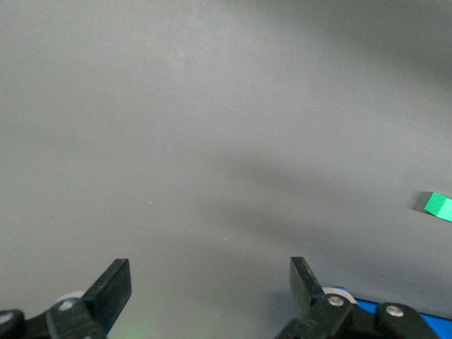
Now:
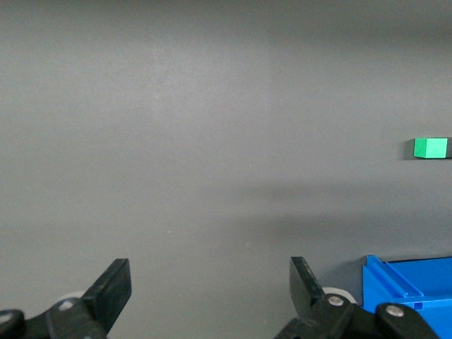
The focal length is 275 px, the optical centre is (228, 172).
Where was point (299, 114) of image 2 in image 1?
[327, 127]
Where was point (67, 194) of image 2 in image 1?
[50, 128]
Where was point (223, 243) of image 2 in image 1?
[202, 231]
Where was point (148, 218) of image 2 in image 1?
[132, 182]
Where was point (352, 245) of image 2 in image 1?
[328, 273]
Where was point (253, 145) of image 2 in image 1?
[268, 144]
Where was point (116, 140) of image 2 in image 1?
[122, 87]
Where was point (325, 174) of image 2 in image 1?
[329, 197]
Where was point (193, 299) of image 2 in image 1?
[153, 274]
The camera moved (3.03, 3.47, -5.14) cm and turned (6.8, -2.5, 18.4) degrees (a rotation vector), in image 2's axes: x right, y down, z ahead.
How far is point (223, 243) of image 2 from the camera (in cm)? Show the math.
In image 1: (202, 231)
Lens distortion: small
Without the rotation = (202, 231) rotated by (-6.8, 2.5, -18.4) degrees = (239, 269)
Shift in y = 269 − 243 = 26 px
Pixels from centre = 269 − 172 = 97 px
Depth = (focal length × move down − pixels from centre × move ahead) / shift = (275 × 3.47 − 97 × (-5.14)) / 26 = (954.25 − (-498.58)) / 26 = 1452.83 / 26 = 55.9 cm
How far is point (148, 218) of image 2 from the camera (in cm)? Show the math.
In image 1: (132, 182)
Lens distortion: small
Without the rotation = (132, 182) rotated by (-6.8, 2.5, -18.4) degrees = (157, 242)
Shift in y = 242 − 218 = 24 px
Pixels from centre = 242 − 172 = 70 px
Depth = (focal length × move down − pixels from centre × move ahead) / shift = (275 × 3.47 − 70 × (-5.14)) / 24 = (954.25 − (-359.8)) / 24 = 1314.05 / 24 = 54.8 cm
